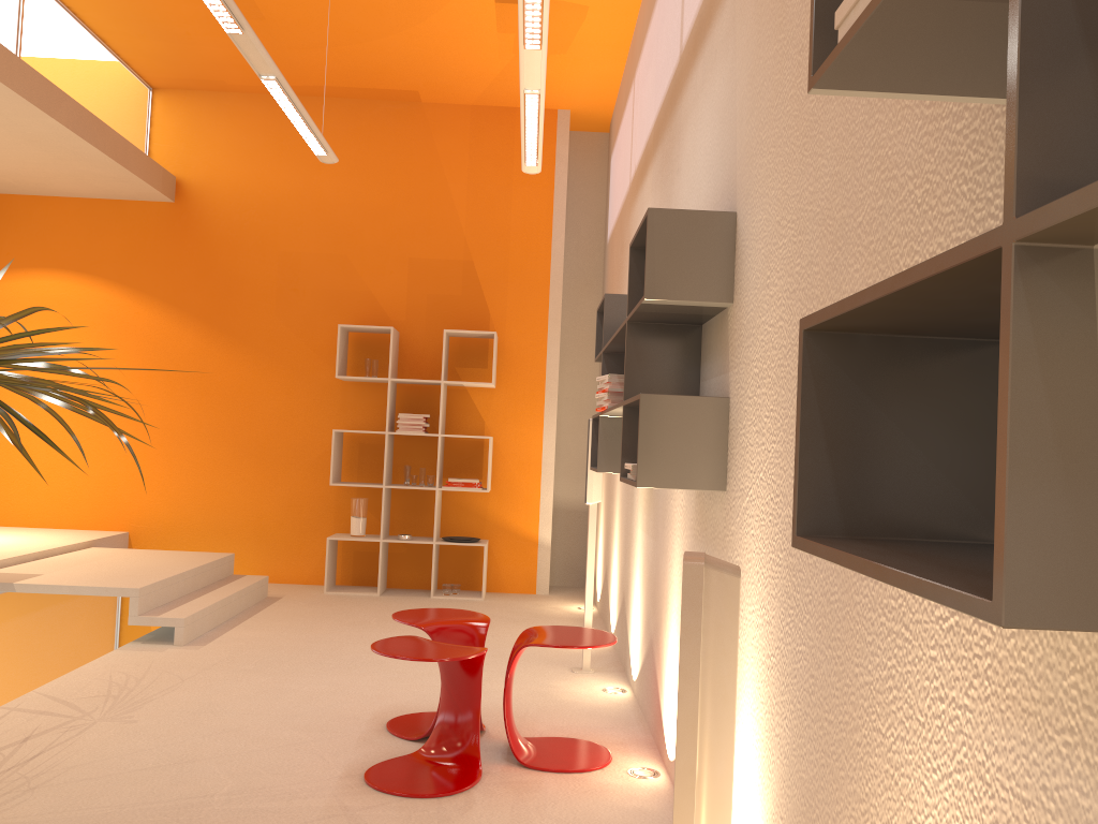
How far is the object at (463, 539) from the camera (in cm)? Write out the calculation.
Opposite edges: (441, 539), (480, 540)
True size ≈ 29.4 cm
Size in pixels = sqrt((480 - 441)^2 + (540 - 539)^2) = 39 px
Focal length ≈ 950 px
Depth = focal length * true size / size in pixels = 950 * 29.4 / 39 = 716.2 cm
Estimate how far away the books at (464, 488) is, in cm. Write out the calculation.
Opposite edges: (441, 488), (488, 490)
True size ≈ 35.1 cm
Size in pixels = sqrt((488 - 441)^2 + (490 - 488)^2) = 47 px
Depth = focal length * true size / size in pixels = 950 * 35.1 / 47 = 709.5 cm
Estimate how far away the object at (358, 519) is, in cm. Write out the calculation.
Opposite edges: (359, 498), (358, 536)
True size ≈ 28.8 cm
Size in pixels = sqrt((359 - 358)^2 + (536 - 498)^2) = 38 px
Depth = focal length * true size / size in pixels = 950 * 28.8 / 38 = 720.0 cm
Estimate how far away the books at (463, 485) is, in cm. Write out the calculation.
Opposite edges: (445, 484), (482, 486)
True size ≈ 28.1 cm
Size in pixels = sqrt((482 - 445)^2 + (486 - 484)^2) = 37 px
Depth = focal length * true size / size in pixels = 950 * 28.1 / 37 = 721.5 cm
